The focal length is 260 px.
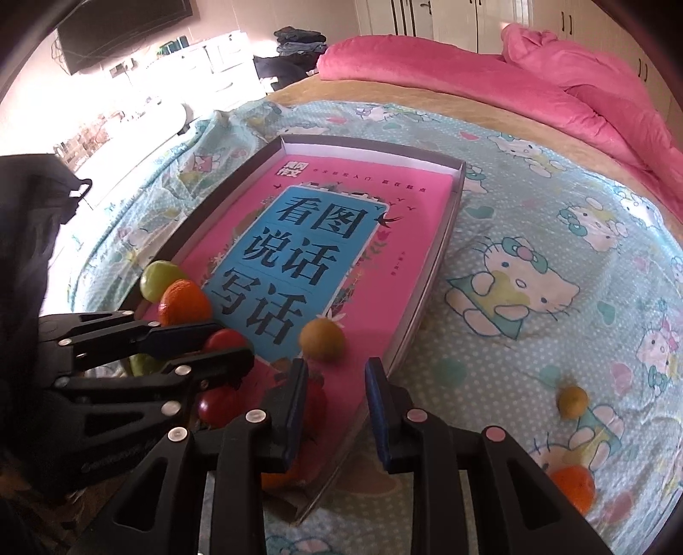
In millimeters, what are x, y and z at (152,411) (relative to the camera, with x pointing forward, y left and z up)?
(72, 68, -41)

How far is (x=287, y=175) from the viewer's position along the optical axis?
27.2 cm

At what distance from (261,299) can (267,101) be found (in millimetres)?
454

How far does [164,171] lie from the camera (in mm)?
385

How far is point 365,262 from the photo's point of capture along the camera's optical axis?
19.3cm

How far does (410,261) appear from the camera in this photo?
0.615 ft

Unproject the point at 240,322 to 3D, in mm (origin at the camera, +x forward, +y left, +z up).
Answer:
(183, 73, -18)

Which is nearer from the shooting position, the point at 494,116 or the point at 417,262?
the point at 417,262

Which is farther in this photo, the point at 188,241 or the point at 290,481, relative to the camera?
the point at 188,241

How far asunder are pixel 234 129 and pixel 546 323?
1.762 ft

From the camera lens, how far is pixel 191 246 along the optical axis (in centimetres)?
23.2

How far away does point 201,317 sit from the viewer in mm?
166

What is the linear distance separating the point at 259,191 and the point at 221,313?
0.151 meters

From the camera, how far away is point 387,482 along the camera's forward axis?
0.123m

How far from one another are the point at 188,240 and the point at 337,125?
10.97 inches

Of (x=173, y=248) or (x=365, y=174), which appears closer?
(x=173, y=248)

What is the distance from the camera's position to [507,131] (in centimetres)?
29.5
